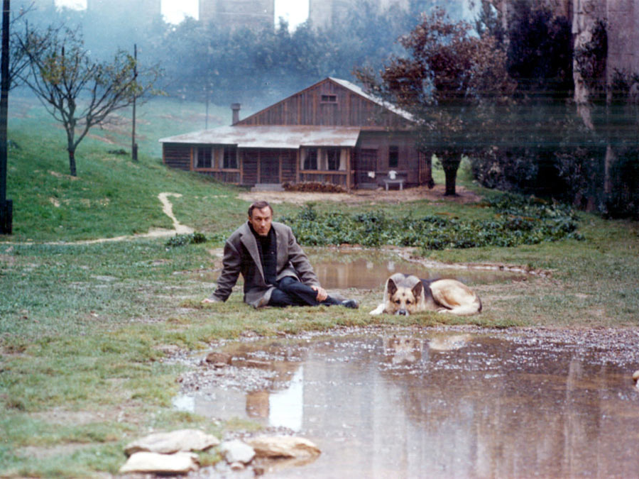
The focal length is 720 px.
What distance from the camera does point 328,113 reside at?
42.7 metres

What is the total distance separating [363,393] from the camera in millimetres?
5811

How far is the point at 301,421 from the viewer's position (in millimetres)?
5100

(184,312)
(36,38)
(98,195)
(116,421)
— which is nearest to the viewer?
(116,421)

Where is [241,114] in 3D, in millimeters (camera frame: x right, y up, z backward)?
(-7100, 11409, -65890)

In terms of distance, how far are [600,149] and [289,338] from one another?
2339 centimetres

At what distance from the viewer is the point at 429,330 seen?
846cm

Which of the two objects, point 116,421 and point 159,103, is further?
point 159,103

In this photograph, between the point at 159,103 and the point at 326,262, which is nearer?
the point at 326,262

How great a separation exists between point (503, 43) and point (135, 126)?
28.4 meters

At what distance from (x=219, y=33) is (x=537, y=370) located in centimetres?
5739

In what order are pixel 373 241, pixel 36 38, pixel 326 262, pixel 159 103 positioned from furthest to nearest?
pixel 159 103 → pixel 36 38 → pixel 373 241 → pixel 326 262

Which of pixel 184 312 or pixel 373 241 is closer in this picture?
pixel 184 312

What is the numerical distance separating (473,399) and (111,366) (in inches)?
116

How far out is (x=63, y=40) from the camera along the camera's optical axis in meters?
32.4

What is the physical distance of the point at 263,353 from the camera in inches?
279

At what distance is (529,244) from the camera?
1880 cm

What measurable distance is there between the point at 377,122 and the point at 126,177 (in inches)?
549

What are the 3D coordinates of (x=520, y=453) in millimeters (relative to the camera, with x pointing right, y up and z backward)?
(1259, -1346, -4561)

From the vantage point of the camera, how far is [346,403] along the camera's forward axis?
5.54 metres

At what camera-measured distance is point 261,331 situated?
310 inches

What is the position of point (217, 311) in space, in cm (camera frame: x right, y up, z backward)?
(-129, -90, -910)

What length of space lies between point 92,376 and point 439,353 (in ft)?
11.3
